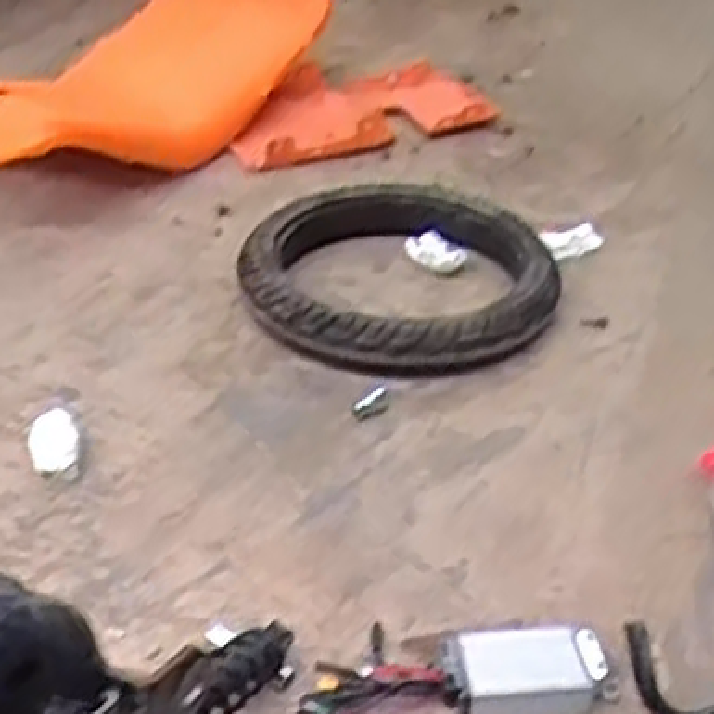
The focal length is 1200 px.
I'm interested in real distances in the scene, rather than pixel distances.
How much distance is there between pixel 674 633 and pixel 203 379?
53.9cm

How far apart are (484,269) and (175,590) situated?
548mm

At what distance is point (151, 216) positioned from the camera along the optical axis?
150.2cm

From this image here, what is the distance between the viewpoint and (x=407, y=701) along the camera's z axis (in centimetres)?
91.8

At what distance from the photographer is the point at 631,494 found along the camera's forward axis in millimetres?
1118

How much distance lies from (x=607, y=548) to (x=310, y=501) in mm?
277

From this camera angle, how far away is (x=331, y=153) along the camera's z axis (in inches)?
63.01

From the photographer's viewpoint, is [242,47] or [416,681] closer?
[416,681]

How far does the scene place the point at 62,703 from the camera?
44.5 centimetres

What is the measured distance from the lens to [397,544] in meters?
1.057

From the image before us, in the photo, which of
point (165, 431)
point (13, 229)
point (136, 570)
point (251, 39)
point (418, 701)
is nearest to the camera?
point (418, 701)

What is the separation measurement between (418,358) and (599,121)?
0.680 m

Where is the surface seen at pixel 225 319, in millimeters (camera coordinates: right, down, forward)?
(-142, -39, 1324)

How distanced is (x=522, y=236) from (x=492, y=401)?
0.233 meters

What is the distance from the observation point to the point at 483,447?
45.77 inches

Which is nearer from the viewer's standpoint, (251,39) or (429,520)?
(429,520)

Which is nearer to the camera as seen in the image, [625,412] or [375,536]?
[375,536]

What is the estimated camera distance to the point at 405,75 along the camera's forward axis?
175.2 cm

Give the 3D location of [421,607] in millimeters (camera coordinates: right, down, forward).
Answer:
(55, 212, 1007)

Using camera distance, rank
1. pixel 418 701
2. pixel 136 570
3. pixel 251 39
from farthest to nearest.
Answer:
pixel 251 39
pixel 136 570
pixel 418 701

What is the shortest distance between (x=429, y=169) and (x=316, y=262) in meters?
0.271

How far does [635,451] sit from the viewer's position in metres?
1.166

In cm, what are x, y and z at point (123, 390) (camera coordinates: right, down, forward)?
(-23.7, 3.5, 124.1)
